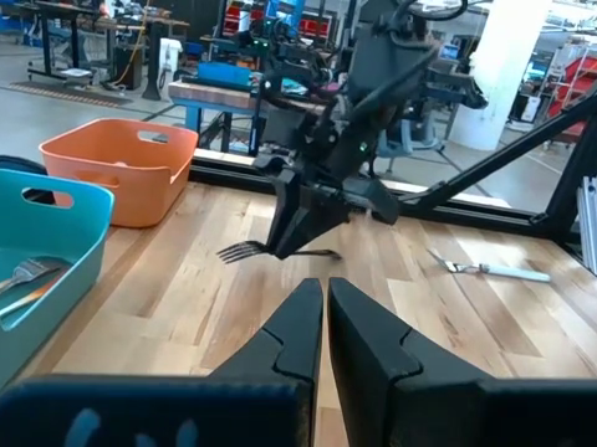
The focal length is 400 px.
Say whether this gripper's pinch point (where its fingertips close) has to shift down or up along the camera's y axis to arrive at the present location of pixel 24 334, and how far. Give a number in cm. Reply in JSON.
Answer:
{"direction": "down", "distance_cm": 4.9}

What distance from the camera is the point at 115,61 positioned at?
507.2 cm

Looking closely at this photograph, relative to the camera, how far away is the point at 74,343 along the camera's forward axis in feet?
0.958

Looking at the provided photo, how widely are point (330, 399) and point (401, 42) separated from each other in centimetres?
28.9

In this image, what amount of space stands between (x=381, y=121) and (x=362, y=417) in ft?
1.116

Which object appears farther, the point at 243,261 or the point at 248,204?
the point at 248,204

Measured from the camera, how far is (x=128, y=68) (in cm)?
504.0

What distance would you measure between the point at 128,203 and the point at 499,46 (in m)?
5.328

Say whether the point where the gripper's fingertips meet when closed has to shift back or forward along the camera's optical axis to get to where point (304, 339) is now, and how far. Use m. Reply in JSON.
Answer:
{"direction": "back", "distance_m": 0.040}

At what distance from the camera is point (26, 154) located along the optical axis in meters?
2.855

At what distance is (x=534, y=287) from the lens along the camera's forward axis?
19.72 inches

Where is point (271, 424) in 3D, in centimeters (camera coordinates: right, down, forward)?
(-0.2, 1.8, 3.5)

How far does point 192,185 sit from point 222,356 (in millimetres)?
364

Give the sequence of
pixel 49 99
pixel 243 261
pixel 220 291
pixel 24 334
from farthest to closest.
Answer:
1. pixel 49 99
2. pixel 243 261
3. pixel 220 291
4. pixel 24 334

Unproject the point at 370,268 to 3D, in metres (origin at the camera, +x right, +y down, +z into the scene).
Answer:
(0.084, 0.054, 0.476)

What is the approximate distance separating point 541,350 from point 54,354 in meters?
0.420

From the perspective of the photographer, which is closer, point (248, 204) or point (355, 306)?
point (355, 306)

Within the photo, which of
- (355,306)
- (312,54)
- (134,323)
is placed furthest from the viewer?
(312,54)

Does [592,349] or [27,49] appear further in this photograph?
[27,49]

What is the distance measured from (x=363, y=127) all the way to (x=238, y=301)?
0.656ft

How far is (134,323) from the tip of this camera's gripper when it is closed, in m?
0.263

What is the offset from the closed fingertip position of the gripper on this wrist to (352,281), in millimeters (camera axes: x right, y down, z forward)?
(51, 43, 333)

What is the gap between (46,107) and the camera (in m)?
4.048

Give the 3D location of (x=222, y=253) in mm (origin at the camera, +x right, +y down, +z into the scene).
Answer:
(-85, 34, 447)

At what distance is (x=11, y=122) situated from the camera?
136.23 inches

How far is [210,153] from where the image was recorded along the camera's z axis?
0.750 metres

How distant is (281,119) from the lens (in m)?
0.380
